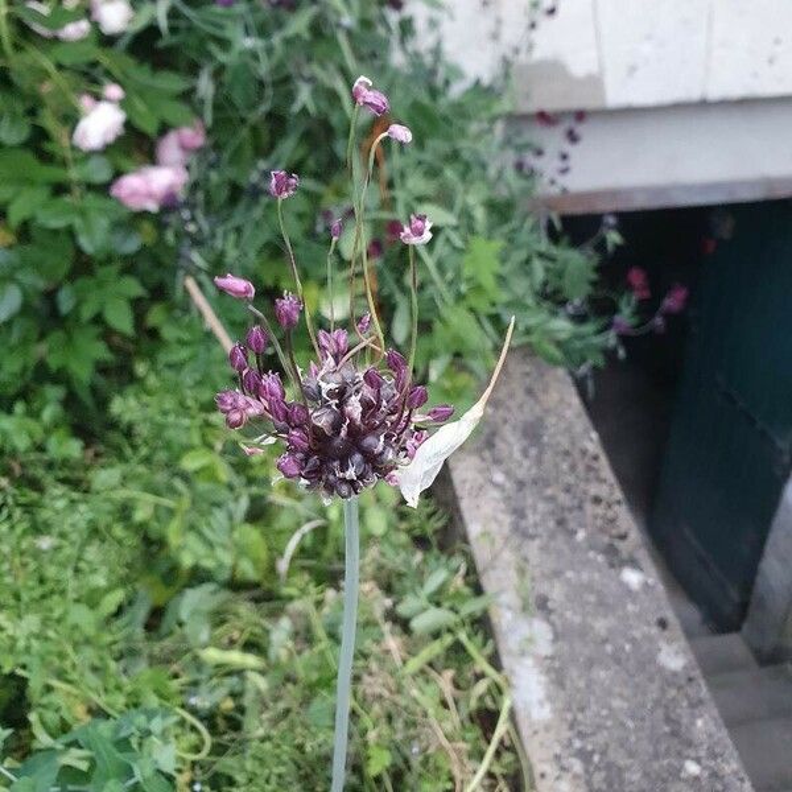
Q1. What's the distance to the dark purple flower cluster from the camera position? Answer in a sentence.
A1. The camera is 25.7 cm from the dark purple flower cluster.

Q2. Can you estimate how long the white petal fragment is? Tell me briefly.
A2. Estimated 4.1 cm.

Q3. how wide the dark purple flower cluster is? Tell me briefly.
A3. The dark purple flower cluster: about 4.1 cm.

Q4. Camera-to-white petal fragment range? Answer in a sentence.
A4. The depth is 26.1 cm.

